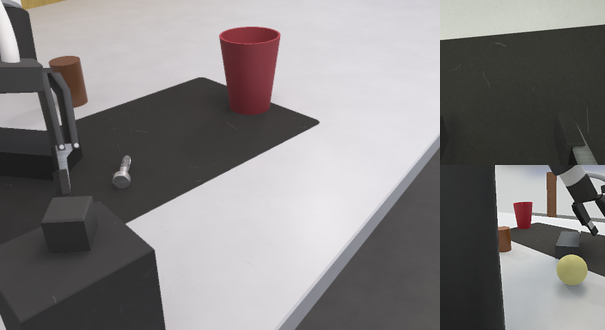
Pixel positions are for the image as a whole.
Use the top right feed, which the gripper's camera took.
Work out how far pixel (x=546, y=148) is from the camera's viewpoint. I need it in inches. 5.9 in from the camera.
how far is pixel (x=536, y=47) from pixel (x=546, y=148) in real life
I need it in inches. They're about 3.2 in apart.
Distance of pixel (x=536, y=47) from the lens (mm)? It's roughly 154 mm from the lens.
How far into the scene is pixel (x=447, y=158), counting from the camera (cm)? Roughly 13.2 cm from the viewpoint.
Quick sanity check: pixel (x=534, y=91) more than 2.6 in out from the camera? Yes
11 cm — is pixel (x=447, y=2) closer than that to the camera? No
